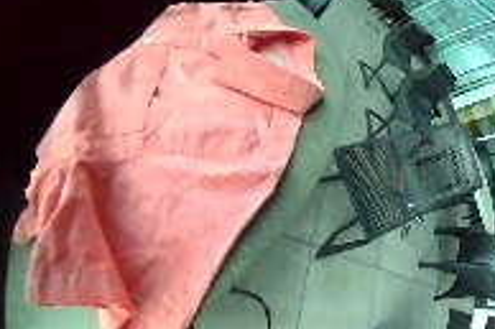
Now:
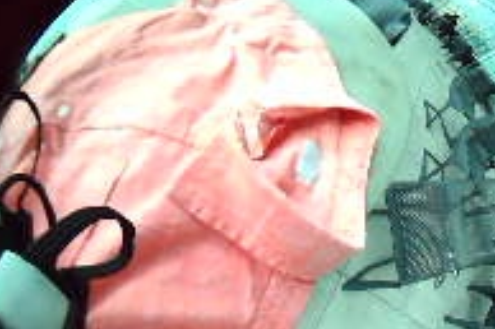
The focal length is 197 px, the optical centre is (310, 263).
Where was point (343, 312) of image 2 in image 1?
[323, 279]
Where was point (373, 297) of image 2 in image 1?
[347, 259]
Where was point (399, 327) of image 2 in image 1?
[378, 282]
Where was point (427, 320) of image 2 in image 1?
[402, 269]
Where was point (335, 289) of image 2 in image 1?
[310, 261]
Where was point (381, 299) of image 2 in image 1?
[354, 259]
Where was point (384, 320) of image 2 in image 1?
[362, 278]
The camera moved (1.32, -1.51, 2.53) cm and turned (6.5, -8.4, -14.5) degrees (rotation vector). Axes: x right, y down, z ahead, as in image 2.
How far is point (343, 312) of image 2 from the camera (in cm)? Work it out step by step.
Same point in image 1: (323, 279)
Lens distortion: small
Corrected for the turn = (323, 279) rotated by (-6.5, 8.4, 14.5) degrees = (345, 309)
Disparity in y = 309 - 312 = -3 px, too small to triangulate
Depth by eye ≈ 109.4 cm
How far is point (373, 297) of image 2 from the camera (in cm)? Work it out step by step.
Same point in image 1: (347, 259)
Lens distortion: small
Corrected for the turn = (347, 259) rotated by (-6.5, 8.4, 14.5) degrees = (375, 295)
Disparity in x = 375 - 373 = 2 px, too small to triangulate
Depth by eye ≈ 118.3 cm
